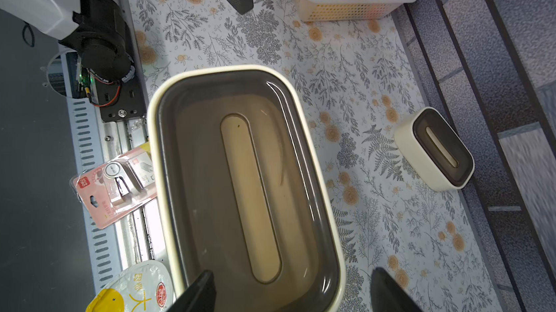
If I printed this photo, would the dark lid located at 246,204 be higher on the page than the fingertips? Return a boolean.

true

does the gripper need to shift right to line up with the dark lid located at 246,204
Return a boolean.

false

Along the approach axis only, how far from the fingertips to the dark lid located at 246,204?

8.1 centimetres

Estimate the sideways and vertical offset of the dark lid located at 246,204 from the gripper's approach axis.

left 3.7 centimetres, then down 2.6 centimetres

